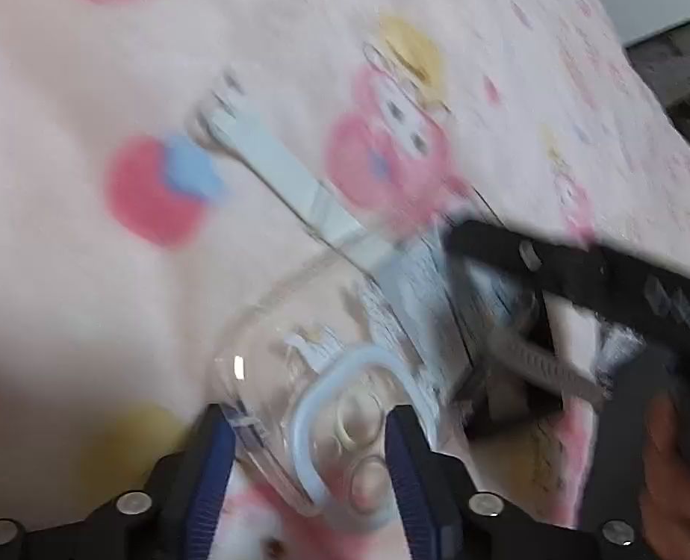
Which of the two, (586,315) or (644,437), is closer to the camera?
(644,437)

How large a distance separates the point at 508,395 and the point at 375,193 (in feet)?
0.360

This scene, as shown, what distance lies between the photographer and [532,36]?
1.102 ft

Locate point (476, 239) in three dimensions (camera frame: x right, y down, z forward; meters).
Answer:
(0.047, -0.015, 0.160)

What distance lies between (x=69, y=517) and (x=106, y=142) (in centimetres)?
8.3

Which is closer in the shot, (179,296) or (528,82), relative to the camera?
(179,296)

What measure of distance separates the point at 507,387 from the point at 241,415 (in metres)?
0.134

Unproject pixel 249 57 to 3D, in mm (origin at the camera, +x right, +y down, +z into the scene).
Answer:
(-27, -67, 124)

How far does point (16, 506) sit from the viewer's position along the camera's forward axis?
0.211 feet

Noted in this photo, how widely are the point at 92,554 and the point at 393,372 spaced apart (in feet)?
0.334

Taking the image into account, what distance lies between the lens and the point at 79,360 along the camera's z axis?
0.264ft

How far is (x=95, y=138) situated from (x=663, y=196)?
0.944 meters

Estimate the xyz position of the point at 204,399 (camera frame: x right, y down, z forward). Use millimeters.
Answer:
(-31, 26, 96)

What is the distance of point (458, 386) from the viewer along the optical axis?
0.166 meters

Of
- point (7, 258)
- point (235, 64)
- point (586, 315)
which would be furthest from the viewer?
point (586, 315)

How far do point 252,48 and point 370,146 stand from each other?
0.176ft

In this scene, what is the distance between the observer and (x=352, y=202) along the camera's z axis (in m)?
0.144

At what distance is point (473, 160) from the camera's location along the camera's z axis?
202 mm

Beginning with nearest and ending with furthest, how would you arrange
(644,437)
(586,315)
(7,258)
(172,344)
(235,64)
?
(7,258), (172,344), (235,64), (644,437), (586,315)

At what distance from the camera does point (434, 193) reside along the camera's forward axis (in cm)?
17.6

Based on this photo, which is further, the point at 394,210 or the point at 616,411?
the point at 616,411

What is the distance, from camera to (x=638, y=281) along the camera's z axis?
10.5cm

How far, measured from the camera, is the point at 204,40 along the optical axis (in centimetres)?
11.4
